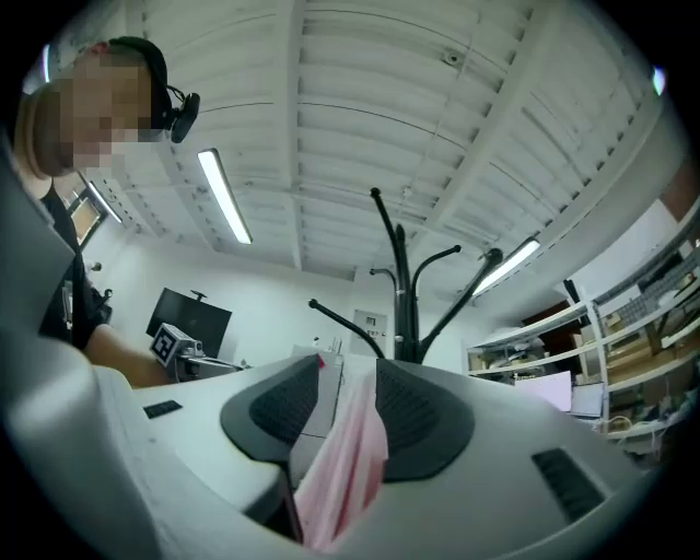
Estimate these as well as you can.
(1) What is the depth value of the spot at pixel (359, 356)? (Unit: m) Answer in a sentence.
Solution: The range from the camera to the spot at pixel (359, 356) is 1.85m.
(2) What's the additional depth of the spot at pixel (463, 352) compared with the spot at pixel (375, 359)? (Unit: m) Answer in a sentence.
Solution: The front-to-back separation from the spot at pixel (375, 359) back to the spot at pixel (463, 352) is 0.32m.
(3) How far does the camera sit from the spot at pixel (264, 184)? (Unit: m) Answer in a sentence.
Solution: The spot at pixel (264, 184) appears at a camera distance of 1.50m.
